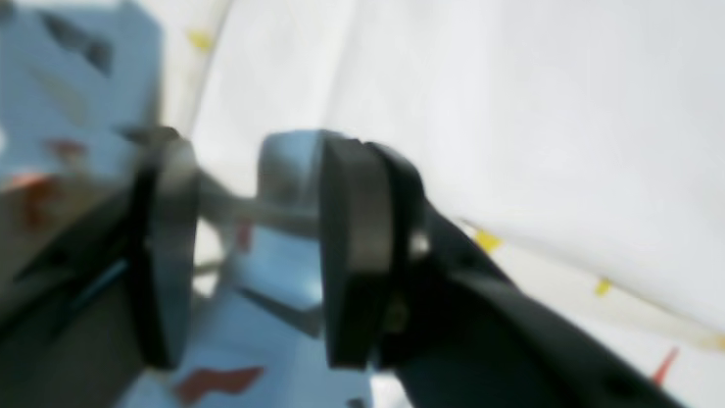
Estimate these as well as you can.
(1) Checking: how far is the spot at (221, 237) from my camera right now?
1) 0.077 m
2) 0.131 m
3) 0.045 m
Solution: 2)
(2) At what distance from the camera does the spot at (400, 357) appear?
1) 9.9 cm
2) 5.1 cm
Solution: 1)
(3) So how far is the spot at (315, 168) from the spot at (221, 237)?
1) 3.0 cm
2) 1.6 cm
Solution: 1)
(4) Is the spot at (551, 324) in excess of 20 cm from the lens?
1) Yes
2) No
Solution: 2)
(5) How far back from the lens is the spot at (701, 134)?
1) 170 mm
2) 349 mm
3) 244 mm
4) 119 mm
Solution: 1)
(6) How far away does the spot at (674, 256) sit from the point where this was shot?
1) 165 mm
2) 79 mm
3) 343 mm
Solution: 1)
